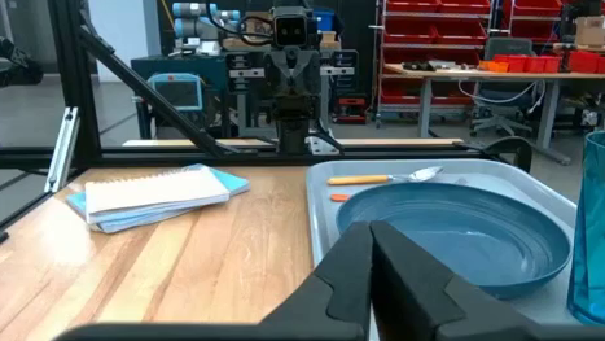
Q: please estimate depth for point (435, 12)
[a] 58.8 ft
[b] 5.8 ft
[c] 27.2 ft
[d] 12.5 ft
A: d
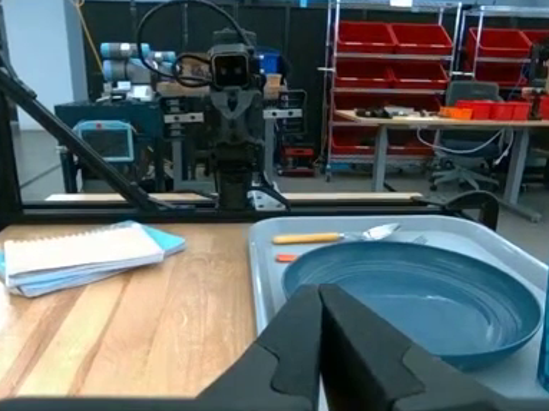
Q: please estimate depth for point (224, 365)
[a] 3.8 ft
[b] 2.2 ft
[c] 1.2 ft
A: c
